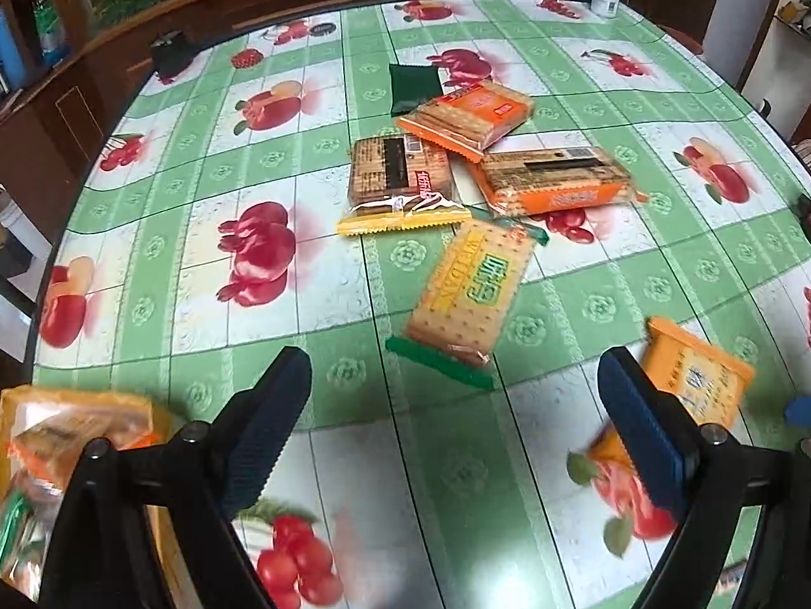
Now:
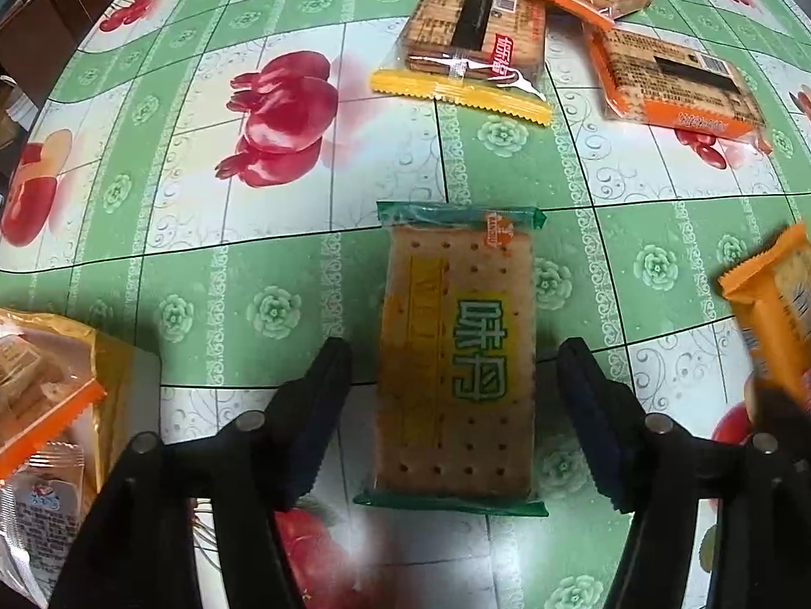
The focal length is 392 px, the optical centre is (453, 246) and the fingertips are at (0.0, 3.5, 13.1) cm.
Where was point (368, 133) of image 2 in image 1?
[317, 264]
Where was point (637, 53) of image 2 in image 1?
[510, 164]
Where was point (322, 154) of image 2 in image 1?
[288, 281]
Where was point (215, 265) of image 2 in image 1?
[224, 360]
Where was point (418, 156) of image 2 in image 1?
[351, 277]
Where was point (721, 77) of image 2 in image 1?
[585, 160]
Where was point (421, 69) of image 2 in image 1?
[370, 212]
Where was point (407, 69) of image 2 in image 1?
[359, 214]
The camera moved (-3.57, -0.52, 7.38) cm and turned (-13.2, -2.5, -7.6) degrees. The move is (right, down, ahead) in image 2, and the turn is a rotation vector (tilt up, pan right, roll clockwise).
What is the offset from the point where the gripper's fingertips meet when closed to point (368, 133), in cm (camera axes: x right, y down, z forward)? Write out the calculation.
In image 1: (317, 264)
Lens distortion: too large to triangulate
Depth ≈ 16.2 cm
Right of the camera ≈ -3.7 cm
Down from the camera ≈ -4.9 cm
Offset = (right, down, depth) - fingertips = (-3.7, -4.9, 16.2) - (0.0, 3.5, 13.1) = (-3.7, -8.4, 3.1) cm
Between the fingers? no
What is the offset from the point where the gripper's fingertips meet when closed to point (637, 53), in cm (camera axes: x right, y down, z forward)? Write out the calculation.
In image 1: (510, 164)
Lens distortion: too large to triangulate
Depth ≈ 16.5 cm
Right of the camera ≈ 9.4 cm
Down from the camera ≈ -9.8 cm
Offset = (right, down, depth) - fingertips = (9.4, -9.8, 16.5) - (0.0, 3.5, 13.1) = (9.4, -13.3, 3.4) cm
Between the fingers? no
